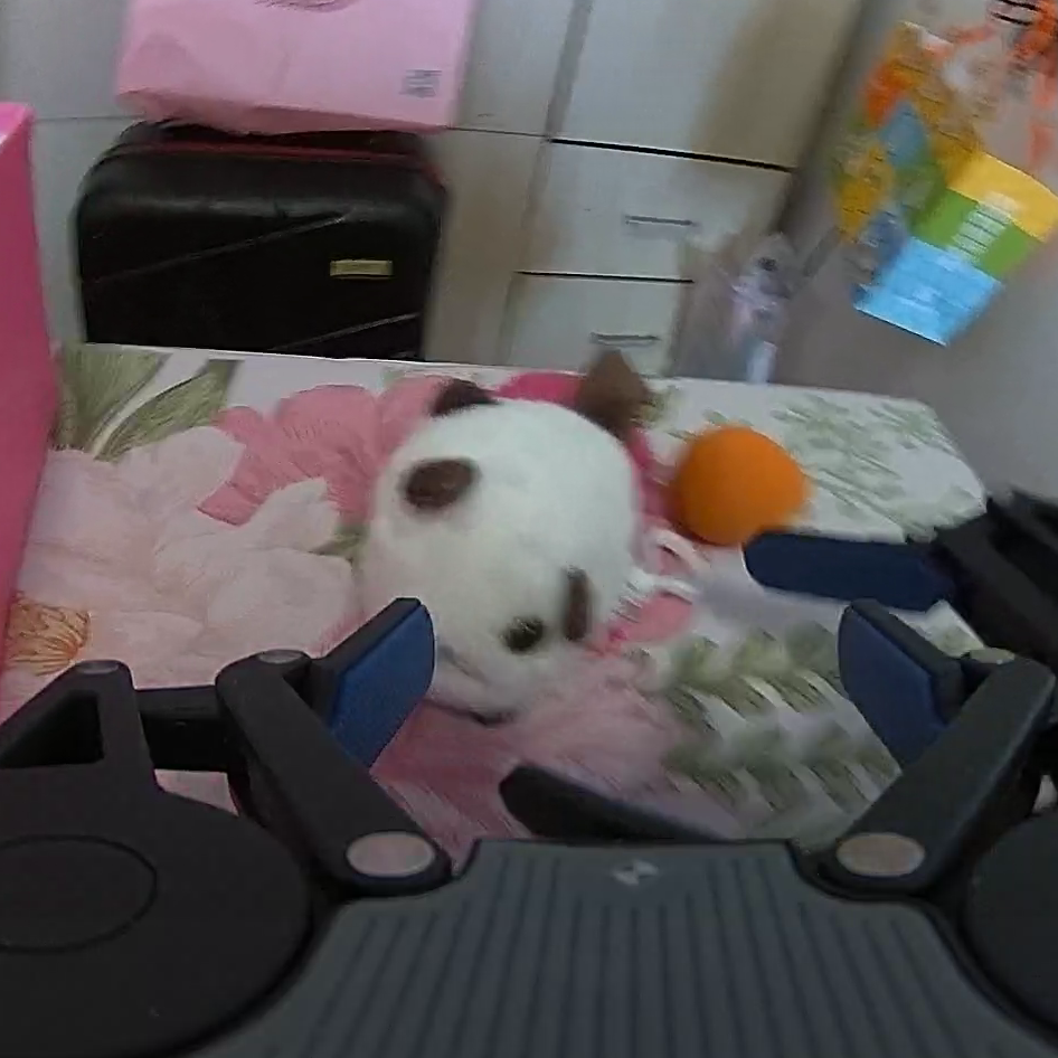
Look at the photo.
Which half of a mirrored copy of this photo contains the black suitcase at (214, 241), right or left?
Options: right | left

right

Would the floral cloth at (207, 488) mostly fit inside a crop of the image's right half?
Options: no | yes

no

